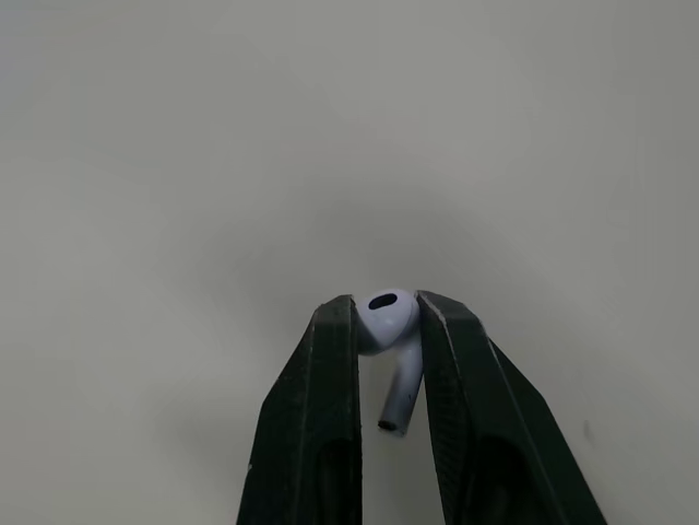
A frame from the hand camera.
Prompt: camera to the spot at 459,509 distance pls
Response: 6.7 cm.

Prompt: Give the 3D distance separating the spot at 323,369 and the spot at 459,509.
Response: 3.1 cm.

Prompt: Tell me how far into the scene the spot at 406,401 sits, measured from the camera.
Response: 8.9 cm.

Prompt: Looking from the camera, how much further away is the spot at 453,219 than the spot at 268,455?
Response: 6.8 cm.

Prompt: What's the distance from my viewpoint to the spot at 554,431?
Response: 6.1 cm.

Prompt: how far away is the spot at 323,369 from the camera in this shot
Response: 6.8 cm.

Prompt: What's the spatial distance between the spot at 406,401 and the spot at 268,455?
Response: 3.8 cm.

